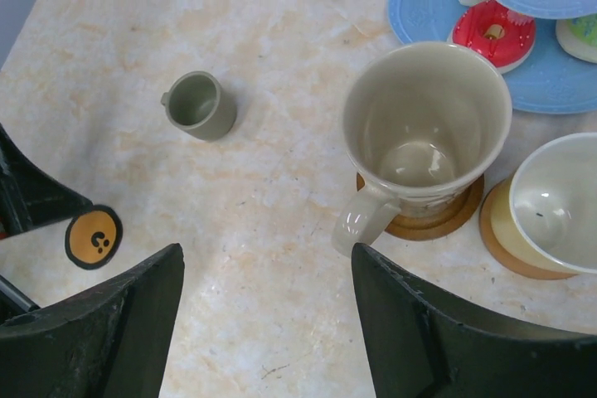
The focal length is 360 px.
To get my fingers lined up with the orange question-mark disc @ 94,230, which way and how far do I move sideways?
Left 22.5 centimetres
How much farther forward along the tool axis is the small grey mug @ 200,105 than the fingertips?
27.7 centimetres
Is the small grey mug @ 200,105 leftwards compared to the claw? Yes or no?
Yes
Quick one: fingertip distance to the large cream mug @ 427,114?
19.1 centimetres
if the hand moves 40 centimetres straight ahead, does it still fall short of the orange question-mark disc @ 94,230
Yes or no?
No
